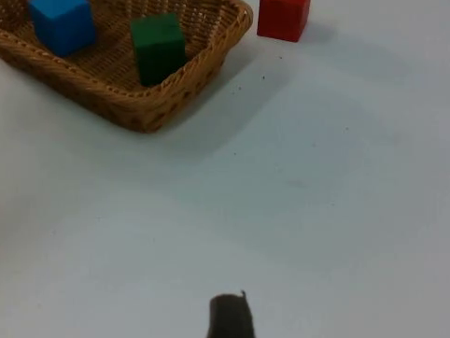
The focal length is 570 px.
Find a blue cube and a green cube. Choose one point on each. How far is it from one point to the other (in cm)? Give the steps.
Blue cube: at (61, 11), depth ≈ 60.2 cm
Green cube: at (158, 39), depth ≈ 55.8 cm
Difference in the image plane ≈ 11.0 cm
Depth difference = 60.2 - 55.8 = 4.4 cm
Straight-line distance = √(difference in the image plane² + depth difference²) = √(11.0² + 4.4²) = 11.8 cm
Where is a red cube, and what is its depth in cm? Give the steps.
Pixel: (285, 2)
Edges: (260, 5), (307, 12)
Apparent size = √((307 - 260)² + (12 - 5)²) = 48 px
Actual size ≈ 5.2 cm
Depth = focal length × actual size / apparent size = 570 × 5.2 / 48 = 61.8 cm
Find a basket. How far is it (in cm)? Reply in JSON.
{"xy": [217, 14], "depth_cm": 60.8}
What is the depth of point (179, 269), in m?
0.458
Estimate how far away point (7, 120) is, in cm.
58.2
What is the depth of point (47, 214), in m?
0.500
